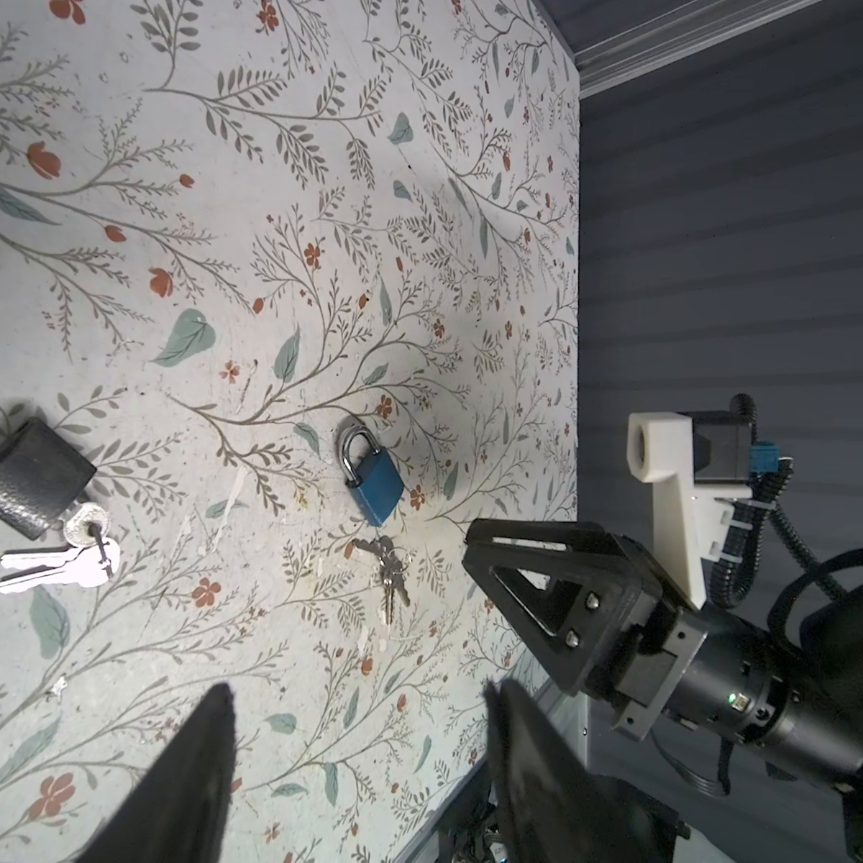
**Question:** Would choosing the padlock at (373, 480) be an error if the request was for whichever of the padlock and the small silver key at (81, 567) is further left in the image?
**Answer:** yes

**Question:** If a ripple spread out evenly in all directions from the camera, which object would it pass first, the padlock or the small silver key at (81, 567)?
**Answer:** the small silver key

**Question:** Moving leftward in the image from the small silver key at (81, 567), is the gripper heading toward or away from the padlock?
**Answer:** away from

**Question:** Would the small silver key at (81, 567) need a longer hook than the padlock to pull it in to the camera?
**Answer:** no

